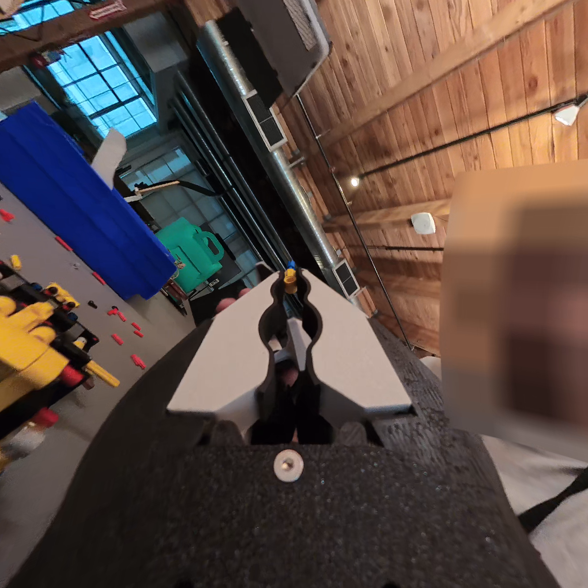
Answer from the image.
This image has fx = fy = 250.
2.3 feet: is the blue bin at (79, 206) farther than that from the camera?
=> No
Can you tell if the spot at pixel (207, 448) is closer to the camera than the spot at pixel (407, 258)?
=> Yes
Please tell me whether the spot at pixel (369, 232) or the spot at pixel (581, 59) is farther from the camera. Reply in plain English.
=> When the spot at pixel (369, 232) and the spot at pixel (581, 59) are compared by camera distance, the farther is the spot at pixel (369, 232).
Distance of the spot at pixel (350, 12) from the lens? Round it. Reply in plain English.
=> The spot at pixel (350, 12) lies at roughly 8 feet from the camera.
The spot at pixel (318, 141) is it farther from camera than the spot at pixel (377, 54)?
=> Yes
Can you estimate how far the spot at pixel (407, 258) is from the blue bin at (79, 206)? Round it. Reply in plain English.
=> The blue bin at (79, 206) and the spot at pixel (407, 258) are 13 feet apart.
